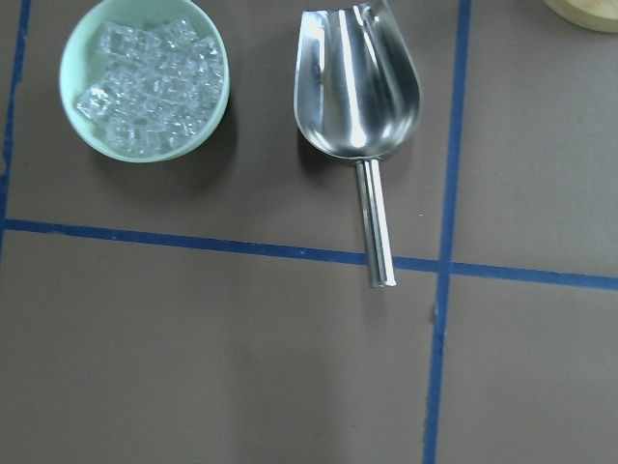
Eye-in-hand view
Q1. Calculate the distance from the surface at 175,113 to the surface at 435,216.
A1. 9.0 in.

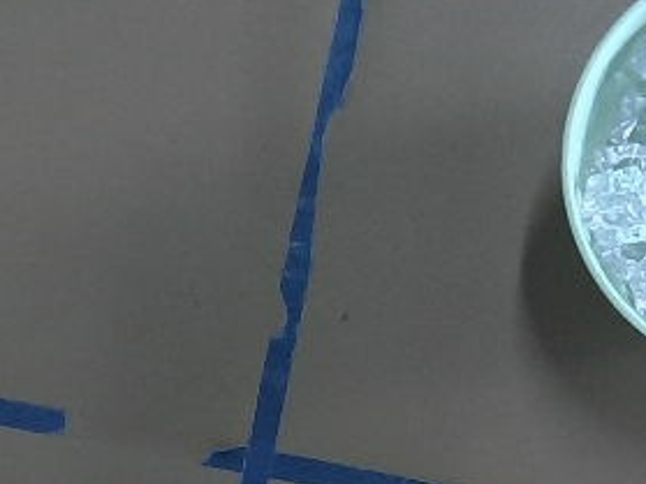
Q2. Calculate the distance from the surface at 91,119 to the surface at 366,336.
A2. 5.1 in.

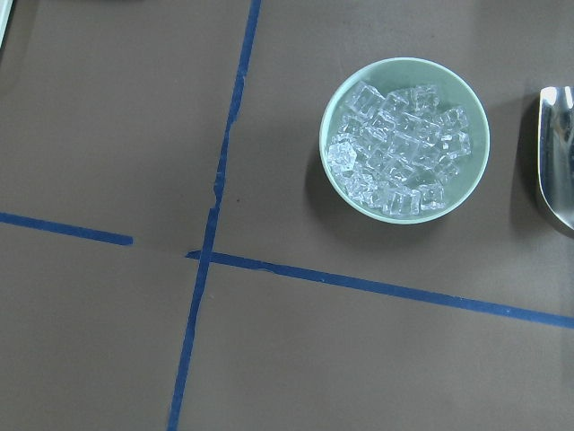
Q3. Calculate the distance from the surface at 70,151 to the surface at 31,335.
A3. 7.1 in.

